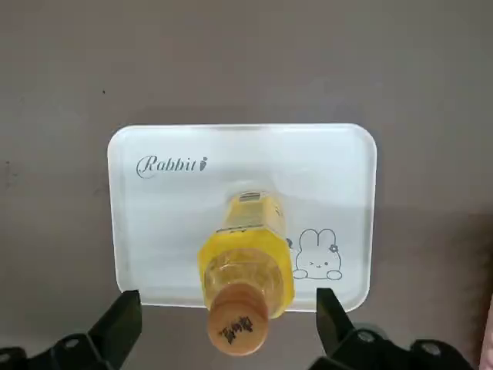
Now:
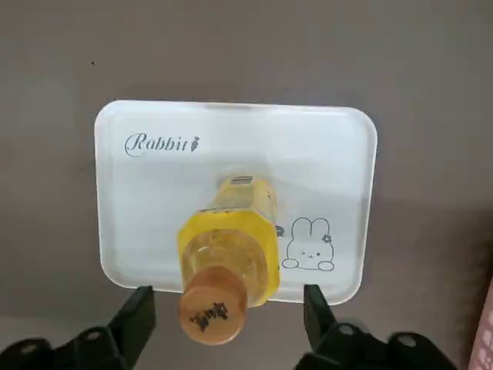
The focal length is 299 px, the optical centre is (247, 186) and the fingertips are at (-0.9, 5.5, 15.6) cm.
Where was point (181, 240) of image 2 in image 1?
[202, 259]
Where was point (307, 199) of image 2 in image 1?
[313, 211]
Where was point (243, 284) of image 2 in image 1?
[264, 298]
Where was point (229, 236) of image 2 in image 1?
[248, 254]
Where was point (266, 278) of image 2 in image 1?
[283, 291]
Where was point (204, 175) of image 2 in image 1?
[213, 192]
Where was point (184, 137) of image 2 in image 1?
[193, 158]
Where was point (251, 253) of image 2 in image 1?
[268, 269]
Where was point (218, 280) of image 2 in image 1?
[241, 296]
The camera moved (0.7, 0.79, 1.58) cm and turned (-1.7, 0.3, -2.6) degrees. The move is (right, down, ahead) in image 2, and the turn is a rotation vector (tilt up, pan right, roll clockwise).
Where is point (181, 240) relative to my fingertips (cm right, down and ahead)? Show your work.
Match in image 1: (202, 259)
Lens distortion: small
With the camera's turn undone = (202, 259) rotated by (1.7, -0.3, 2.6) degrees = (198, 248)
Shift in x = 198 - 181 = 17 px
Pixels from centre = 198 - 247 = -49 px
Depth = (focal length * move right - pixels from centre * move ahead) / shift = (299 * 0.7 - (-49) * 1.58) / 17 = (209.3 - (-77.42)) / 17 = 286.72 / 17 = 16.9 cm
Right of the camera = (x - centre x) * depth / focal length = (181 - 247) * 16.9 / 299 = -3.7 cm
Down from the camera = (y - centre y) * depth / focal length = (240 - 186) * 16.9 / 299 = 3.1 cm
Offset = (right, down, depth) - fingertips = (-3.7, 3.1, 16.9) - (-0.9, 5.5, 15.6) = (-2.8, -2.4, 1.3) cm
Would the fingertips close on that exact spot? no
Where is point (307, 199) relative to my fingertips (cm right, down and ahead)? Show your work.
Match in image 1: (313, 211)
Lens distortion: small
With the camera's turn undone = (313, 211) rotated by (1.7, -0.3, 2.6) degrees = (310, 205)
Shift in y = 205 - 199 = 6 px, too small to triangulate
Depth ~ 33.1 cm
Right of the camera = (x - centre x) * depth / focal length = (307 - 247) * 33.1 / 299 = 6.6 cm
Down from the camera = (y - centre y) * depth / focal length = (199 - 186) * 33.1 / 299 = 1.4 cm
Offset = (right, down, depth) - fingertips = (6.6, 1.4, 33.1) - (-0.9, 5.5, 15.6) = (7.5, -4.1, 17.5) cm
Would the fingertips close on that exact spot? no
